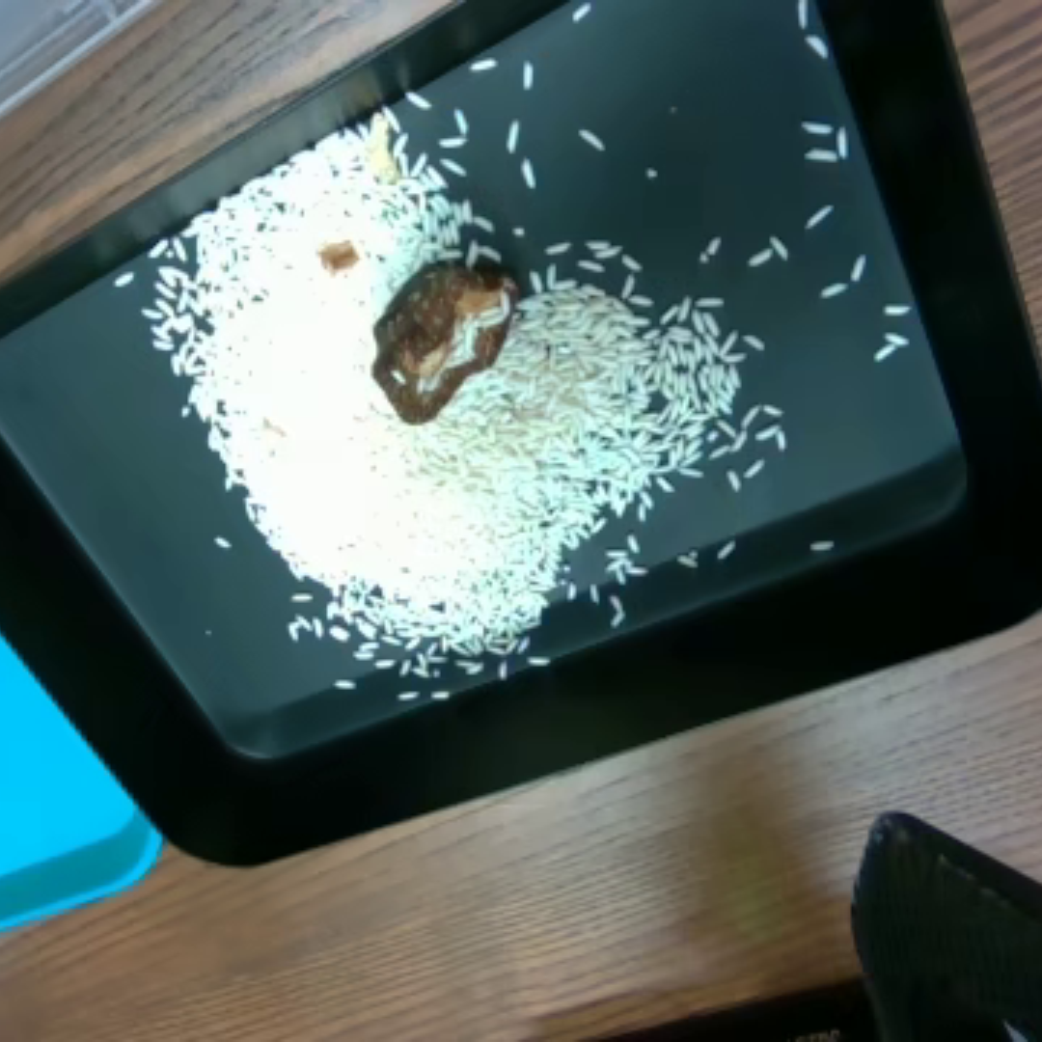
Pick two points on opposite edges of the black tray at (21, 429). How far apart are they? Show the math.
True size ≈ 19.7 cm
Edges: (350, 70), (572, 765)
Size in pixels = sqrt((572 - 350)^2 + (765 - 70)^2) = 730 px
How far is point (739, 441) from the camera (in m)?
0.255
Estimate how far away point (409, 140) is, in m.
0.232
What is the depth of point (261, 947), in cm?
38.0
